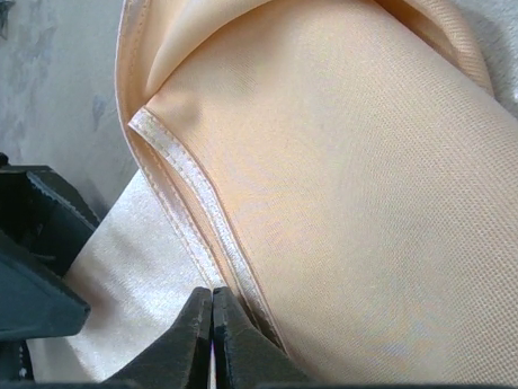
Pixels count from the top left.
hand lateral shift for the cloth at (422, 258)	42 millimeters right
